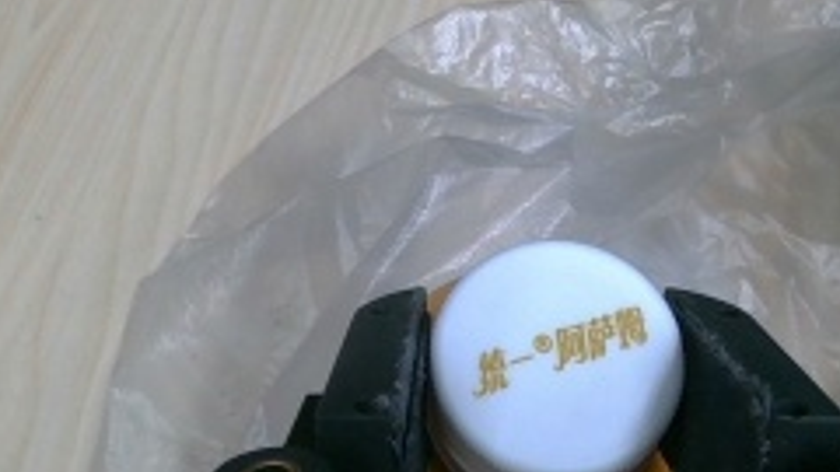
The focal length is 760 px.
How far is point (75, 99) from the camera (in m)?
0.29
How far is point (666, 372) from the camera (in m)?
0.09
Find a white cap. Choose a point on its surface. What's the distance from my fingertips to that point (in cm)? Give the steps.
Where the fingertips would meet: pixel (548, 347), depth ≈ 11.2 cm
White cap: pixel (558, 368), depth ≈ 9.0 cm
Ahead = object depth - fingertip depth = 9.0 - 11.2 = -2.2 cm
Right of the fingertips ≈ -0.1 cm
Down from the fingertips ≈ 0.1 cm
Total distance = √(ahead² + right² + down²) = √((-2.2)² + (-0.1)² + 0.1²) = 2.2 cm
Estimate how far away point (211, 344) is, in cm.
20.4
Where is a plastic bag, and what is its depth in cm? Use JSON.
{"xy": [673, 124], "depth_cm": 24.1}
